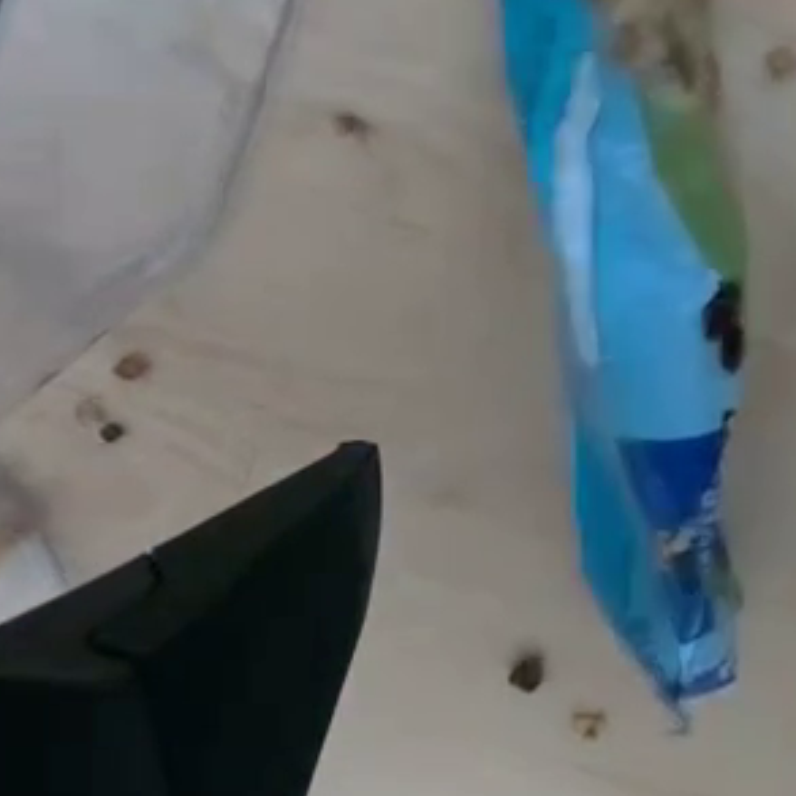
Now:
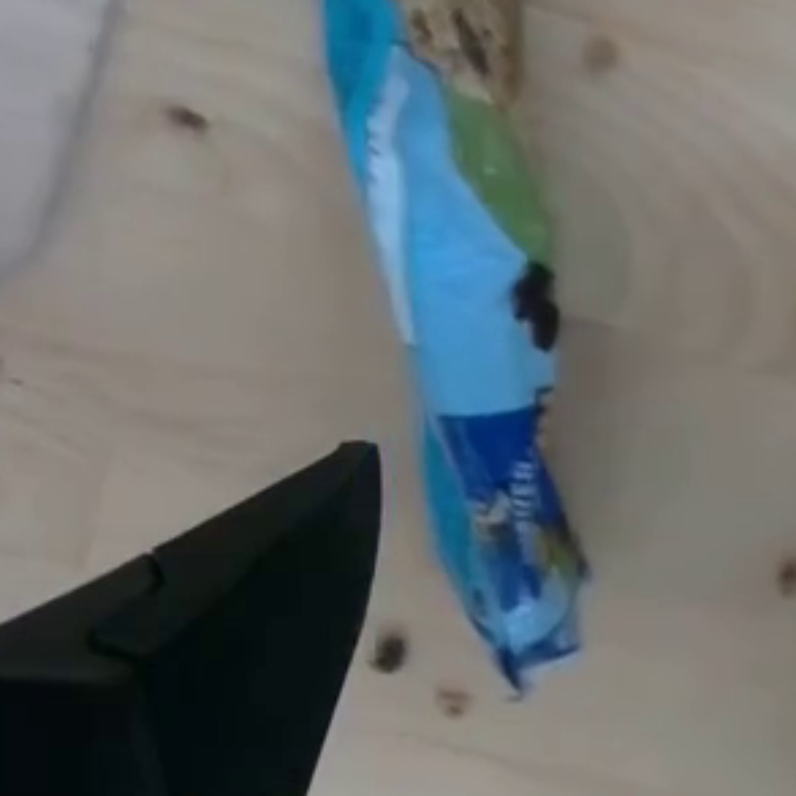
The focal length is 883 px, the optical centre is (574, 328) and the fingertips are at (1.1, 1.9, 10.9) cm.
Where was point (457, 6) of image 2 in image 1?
[667, 14]
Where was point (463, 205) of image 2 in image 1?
[659, 220]
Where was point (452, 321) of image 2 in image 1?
[639, 341]
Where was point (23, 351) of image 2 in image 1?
[179, 355]
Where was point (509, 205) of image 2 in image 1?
[708, 221]
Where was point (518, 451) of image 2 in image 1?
[705, 477]
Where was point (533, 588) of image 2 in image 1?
[707, 619]
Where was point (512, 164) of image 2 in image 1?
[714, 179]
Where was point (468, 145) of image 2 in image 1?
[667, 159]
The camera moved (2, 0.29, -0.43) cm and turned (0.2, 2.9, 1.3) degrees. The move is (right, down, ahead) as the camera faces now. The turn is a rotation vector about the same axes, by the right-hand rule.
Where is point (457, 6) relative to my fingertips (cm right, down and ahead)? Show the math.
Match in image 1: (667, 14)
Lens distortion: small
With the camera's turn undone = (667, 14) rotated by (-0.2, -2.9, -1.3) degrees = (615, 17)
Shift in x = 615 - 457 = 158 px
Pixels from centre = 615 - 574 = 41 px
Depth = (focal length * move right - pixels from centre * move ahead) / shift = (883 * 2 - 41 * (-0.43)) / 158 = (1766 - (-17.63)) / 158 = 1783.63 / 158 = 11.3 cm
Right of the camera = (x - centre x) * depth / focal length = (457 - 574) * 11.3 / 883 = -1.5 cm
Down from the camera = (y - centre y) * depth / focal length = (6 - 328) * 11.3 / 883 = -4.1 cm
From the fingertips = (right, down, depth) - fingertips = (-1.5, -4.1, 11.3) - (1.1, 1.9, 10.9) = (-2.6, -6.0, 0.4) cm
Between the fingers? no
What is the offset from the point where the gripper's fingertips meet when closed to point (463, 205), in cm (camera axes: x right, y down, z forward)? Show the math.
Match in image 1: (659, 220)
Lens distortion: small
With the camera's turn undone = (659, 220) rotated by (-0.2, -2.9, -1.3) degrees = (612, 222)
Shift in x = 612 - 463 = 149 px
Pixels from centre = 612 - 574 = 38 px
Depth = (focal length * move right - pixels from centre * move ahead) / shift = (883 * 2 - 38 * (-0.43)) / 149 = (1766 - (-16.34)) / 149 = 1782.34 / 149 = 12.0 cm
Right of the camera = (x - centre x) * depth / focal length = (463 - 574) * 12.0 / 883 = -1.5 cm
Down from the camera = (y - centre y) * depth / focal length = (205 - 328) * 12.0 / 883 = -1.7 cm
From the fingertips = (right, down, depth) - fingertips = (-1.5, -1.7, 12.0) - (1.1, 1.9, 10.9) = (-2.6, -3.6, 1.1) cm
Between the fingers? no
